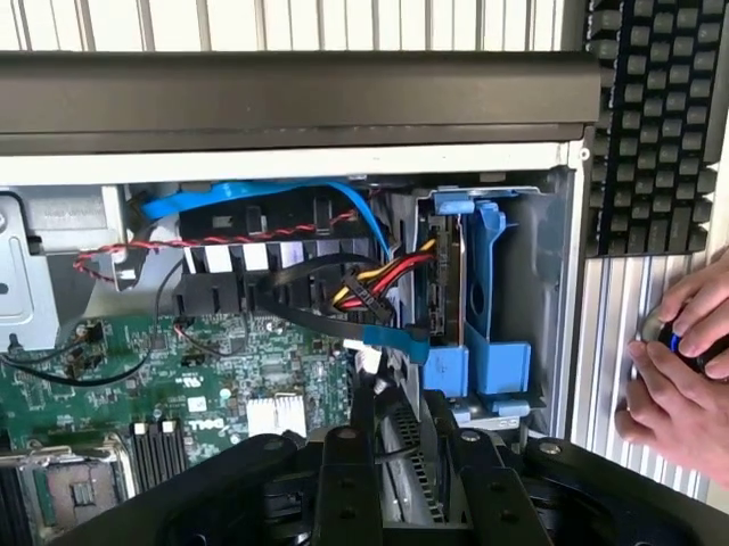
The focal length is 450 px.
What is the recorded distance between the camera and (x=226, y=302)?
264 mm

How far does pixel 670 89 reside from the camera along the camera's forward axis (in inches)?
13.14

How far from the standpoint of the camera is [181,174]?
6.84 inches

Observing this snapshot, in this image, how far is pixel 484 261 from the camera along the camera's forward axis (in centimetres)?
24.3

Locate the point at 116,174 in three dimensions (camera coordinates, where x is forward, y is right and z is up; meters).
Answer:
(0.171, -0.095, 0.040)

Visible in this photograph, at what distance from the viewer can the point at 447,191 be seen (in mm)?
203

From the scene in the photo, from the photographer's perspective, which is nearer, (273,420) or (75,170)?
(75,170)

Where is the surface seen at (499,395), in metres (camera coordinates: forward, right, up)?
(0.231, 0.070, -0.061)

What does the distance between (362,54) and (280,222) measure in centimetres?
10.3

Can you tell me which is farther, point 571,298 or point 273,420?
point 273,420

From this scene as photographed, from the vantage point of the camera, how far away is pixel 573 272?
205mm

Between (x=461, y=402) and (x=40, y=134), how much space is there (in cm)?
21.7

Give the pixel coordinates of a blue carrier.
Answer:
(484, 283)

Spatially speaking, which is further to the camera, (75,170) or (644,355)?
(644,355)

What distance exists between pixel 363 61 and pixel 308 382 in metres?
0.257

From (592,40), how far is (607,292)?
0.210m

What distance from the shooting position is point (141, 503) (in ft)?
0.260

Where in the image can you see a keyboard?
(660, 115)

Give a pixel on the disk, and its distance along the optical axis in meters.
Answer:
[399, 449], 0.293 meters

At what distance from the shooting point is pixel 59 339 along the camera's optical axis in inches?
9.91
